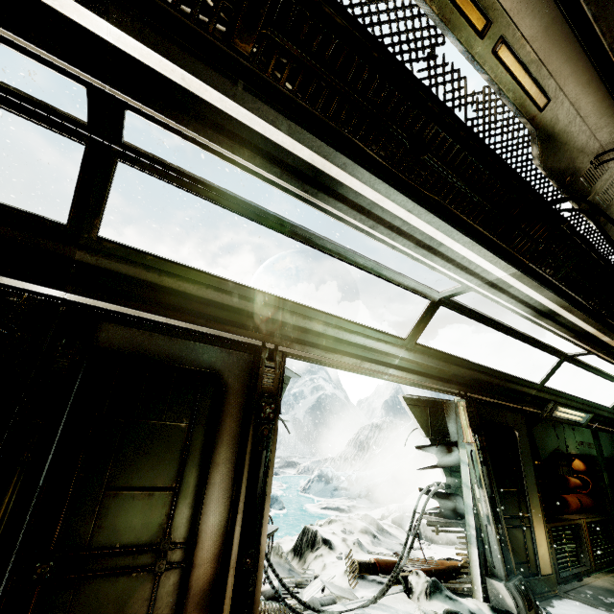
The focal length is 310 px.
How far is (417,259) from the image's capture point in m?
3.05

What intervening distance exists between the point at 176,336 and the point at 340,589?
4138 mm

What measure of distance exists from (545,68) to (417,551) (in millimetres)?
8946

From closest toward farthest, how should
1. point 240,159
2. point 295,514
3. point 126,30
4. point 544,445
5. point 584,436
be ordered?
point 126,30, point 240,159, point 544,445, point 584,436, point 295,514

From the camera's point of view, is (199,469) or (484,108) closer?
(484,108)

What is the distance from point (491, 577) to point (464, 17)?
600 cm

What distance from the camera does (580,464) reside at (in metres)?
6.60

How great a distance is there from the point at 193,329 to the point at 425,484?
676 inches

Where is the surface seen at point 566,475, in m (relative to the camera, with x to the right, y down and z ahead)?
(5.58, 3.62, 6.61)

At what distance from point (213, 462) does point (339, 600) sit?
365 centimetres

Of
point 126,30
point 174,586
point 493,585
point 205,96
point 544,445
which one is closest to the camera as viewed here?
point 126,30

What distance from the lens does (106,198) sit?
7.30 feet

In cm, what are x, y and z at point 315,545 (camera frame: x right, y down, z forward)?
(17, 491, 632)

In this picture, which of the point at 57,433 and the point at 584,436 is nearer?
the point at 57,433

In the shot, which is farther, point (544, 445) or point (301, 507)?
point (301, 507)

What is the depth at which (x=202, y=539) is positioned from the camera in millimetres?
2508

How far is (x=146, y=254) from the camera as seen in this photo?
8.14 feet

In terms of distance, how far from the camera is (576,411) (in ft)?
21.7

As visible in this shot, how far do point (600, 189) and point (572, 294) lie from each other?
1271mm

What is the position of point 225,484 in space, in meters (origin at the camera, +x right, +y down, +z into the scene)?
(-0.72, 1.57, 2.72)

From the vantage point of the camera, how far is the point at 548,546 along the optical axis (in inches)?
195

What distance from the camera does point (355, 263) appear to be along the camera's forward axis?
10.4 feet

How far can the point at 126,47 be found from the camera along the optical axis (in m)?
1.54
